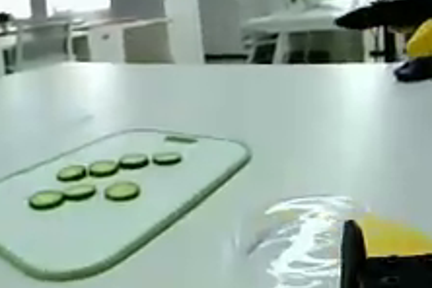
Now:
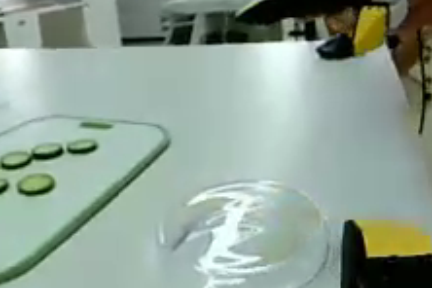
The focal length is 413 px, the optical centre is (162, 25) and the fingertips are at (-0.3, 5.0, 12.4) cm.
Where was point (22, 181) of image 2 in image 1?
[109, 188]
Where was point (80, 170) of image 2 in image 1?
[165, 180]
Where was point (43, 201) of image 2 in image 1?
[128, 207]
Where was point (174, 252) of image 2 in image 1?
[247, 257]
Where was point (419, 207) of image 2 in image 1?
out of view
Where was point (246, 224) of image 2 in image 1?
[320, 235]
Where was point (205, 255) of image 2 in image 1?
[278, 260]
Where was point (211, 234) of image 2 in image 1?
[286, 242]
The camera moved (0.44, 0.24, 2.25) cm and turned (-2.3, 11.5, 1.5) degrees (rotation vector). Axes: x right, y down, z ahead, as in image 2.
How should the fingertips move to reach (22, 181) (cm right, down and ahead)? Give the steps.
Match in image 1: (109, 188)
Lens distortion: too large to triangulate
Depth by eye ≈ 32.5 cm
Right of the camera ≈ -12.1 cm
Down from the camera ≈ 13.6 cm
From the fingertips = (right, down, depth) - fingertips = (-12.1, 13.6, 32.5) - (-0.3, 5.0, 12.4) = (-11.8, 8.6, 20.1) cm
Is that point where the fingertips would close? no
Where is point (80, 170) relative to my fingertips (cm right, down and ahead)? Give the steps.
Match in image 1: (165, 180)
Lens distortion: too large to triangulate
Depth by eye ≈ 35.3 cm
Right of the camera ≈ -7.4 cm
Down from the camera ≈ 13.1 cm
From the fingertips = (right, down, depth) - fingertips = (-7.4, 13.1, 35.3) - (-0.3, 5.0, 12.4) = (-7.1, 8.1, 22.9) cm
Is that point where the fingertips would close? no
